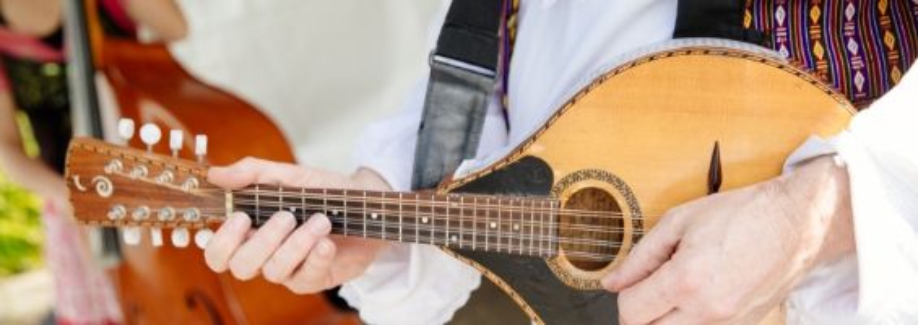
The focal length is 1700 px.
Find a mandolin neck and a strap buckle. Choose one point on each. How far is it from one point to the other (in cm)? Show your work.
Mandolin neck: pixel (416, 218), depth ~ 126.2 cm
Strap buckle: pixel (460, 65), depth ~ 134.9 cm
Gap in the image plane ~ 12.2 cm
Depth gap = 134.9 - 126.2 = 8.7 cm
Total distance = sqrt(gap in the image plane**2 + depth gap**2) = sqrt(12.2**2 + 8.7**2) = 15.0 cm
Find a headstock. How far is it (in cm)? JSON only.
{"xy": [143, 187], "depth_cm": 126.8}
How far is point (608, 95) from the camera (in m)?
1.22
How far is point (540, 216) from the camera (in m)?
1.25
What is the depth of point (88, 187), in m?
1.27
